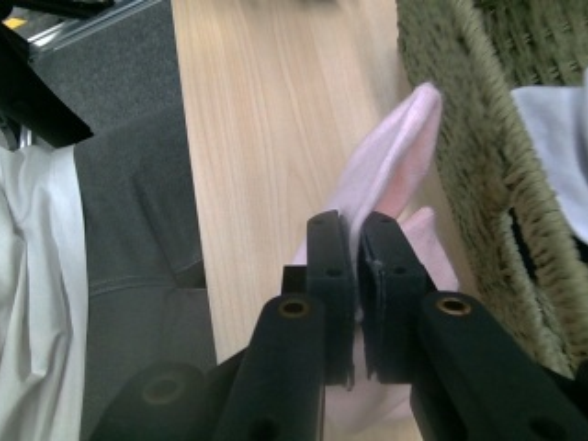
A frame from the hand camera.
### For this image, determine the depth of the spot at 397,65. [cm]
26.2 cm

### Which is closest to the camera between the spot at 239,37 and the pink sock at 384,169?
the pink sock at 384,169

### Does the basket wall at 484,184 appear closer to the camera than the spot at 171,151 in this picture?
yes

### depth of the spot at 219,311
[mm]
256 mm

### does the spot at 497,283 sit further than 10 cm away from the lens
yes

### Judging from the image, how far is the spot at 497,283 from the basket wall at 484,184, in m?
0.050 m

